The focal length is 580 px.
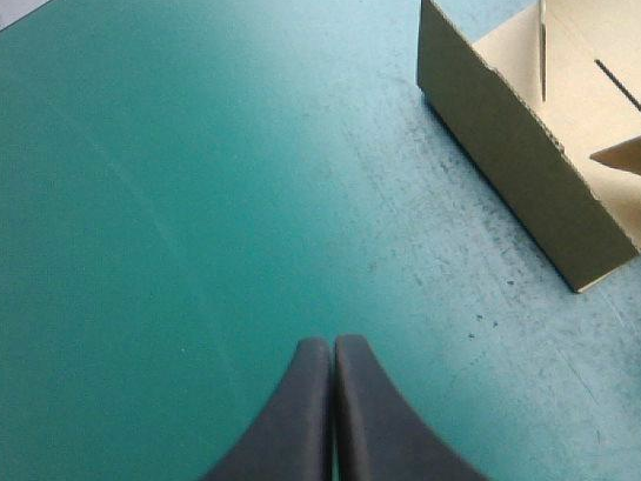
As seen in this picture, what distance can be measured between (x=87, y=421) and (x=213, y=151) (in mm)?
220

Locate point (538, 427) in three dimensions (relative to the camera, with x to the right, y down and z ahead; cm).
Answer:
(13.0, 11.1, 35.1)

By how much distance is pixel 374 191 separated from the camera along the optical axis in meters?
0.413

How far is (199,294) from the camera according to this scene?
0.430m

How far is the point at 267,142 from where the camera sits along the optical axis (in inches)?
17.49

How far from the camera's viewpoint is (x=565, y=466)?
343 mm

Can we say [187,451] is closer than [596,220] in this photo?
No

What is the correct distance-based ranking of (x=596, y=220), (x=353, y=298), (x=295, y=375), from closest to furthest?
(x=295, y=375)
(x=596, y=220)
(x=353, y=298)

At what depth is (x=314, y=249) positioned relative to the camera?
1.359 ft

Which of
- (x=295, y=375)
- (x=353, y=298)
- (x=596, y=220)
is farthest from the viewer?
(x=353, y=298)

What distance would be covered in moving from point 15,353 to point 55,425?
68 mm

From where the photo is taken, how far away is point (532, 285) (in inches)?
14.58

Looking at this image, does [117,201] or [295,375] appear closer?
[295,375]

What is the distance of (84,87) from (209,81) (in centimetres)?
11.8

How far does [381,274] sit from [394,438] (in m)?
0.319

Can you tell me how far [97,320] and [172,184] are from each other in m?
0.118

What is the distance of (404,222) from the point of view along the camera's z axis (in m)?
0.401

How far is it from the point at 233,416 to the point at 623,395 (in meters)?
0.245

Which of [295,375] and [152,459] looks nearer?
[295,375]

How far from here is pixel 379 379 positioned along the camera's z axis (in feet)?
0.317

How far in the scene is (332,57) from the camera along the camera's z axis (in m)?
0.447

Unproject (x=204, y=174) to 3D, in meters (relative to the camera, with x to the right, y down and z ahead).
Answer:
(-0.091, -0.051, 0.452)

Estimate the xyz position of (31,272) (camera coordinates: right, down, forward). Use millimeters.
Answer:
(-232, 25, 473)
